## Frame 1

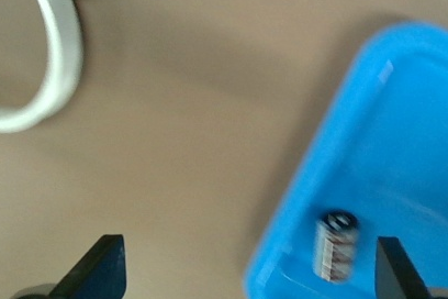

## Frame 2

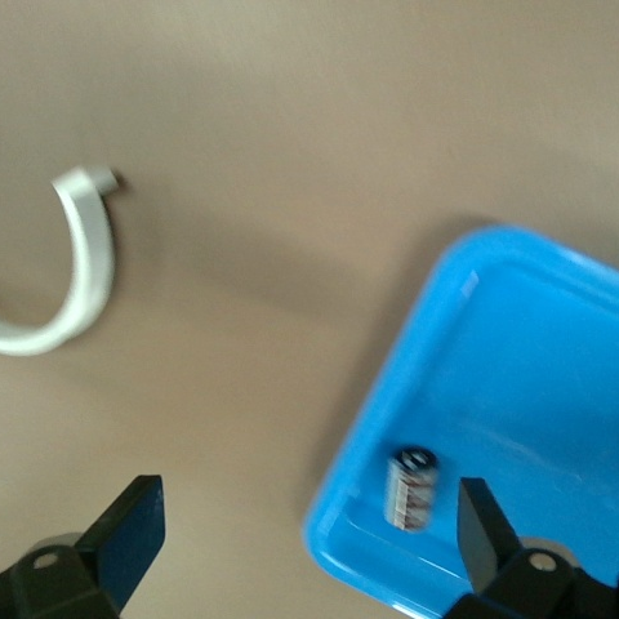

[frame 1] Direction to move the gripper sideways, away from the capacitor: left.
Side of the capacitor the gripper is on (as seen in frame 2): left
